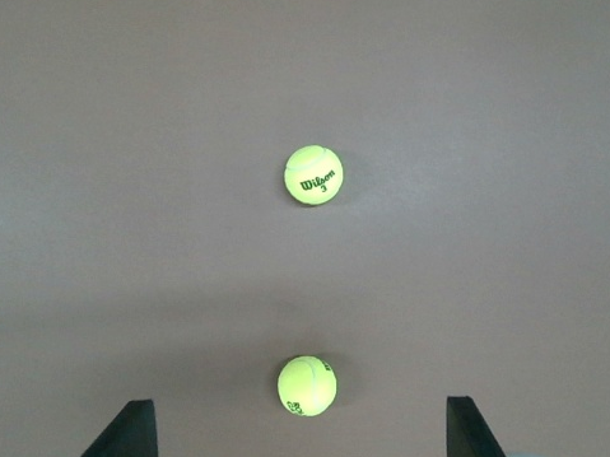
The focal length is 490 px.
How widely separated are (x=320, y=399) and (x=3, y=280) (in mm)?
410

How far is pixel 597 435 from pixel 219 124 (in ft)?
2.011

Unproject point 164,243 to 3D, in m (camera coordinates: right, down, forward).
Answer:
(-0.170, 0.019, 0.612)

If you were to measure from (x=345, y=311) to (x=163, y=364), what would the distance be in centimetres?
23.2

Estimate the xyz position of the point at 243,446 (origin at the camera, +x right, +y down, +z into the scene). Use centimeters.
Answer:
(-7.5, 26.8, 61.1)

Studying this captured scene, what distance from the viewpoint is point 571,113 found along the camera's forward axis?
594mm

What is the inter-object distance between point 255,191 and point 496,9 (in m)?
0.375

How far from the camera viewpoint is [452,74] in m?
0.598

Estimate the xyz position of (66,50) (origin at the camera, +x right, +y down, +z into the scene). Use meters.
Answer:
(-0.289, -0.217, 0.613)

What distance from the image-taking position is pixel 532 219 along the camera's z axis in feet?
1.958

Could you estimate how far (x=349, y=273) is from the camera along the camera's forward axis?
605 mm

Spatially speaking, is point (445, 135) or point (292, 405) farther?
point (445, 135)

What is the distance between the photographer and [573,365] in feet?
1.958

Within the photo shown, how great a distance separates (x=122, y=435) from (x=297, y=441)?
525 mm

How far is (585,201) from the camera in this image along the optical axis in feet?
1.950

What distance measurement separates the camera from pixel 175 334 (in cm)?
61.2

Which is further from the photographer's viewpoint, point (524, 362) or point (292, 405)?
point (524, 362)

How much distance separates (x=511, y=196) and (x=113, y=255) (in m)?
0.494

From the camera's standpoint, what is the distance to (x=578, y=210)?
0.595m

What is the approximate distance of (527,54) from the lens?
595 mm
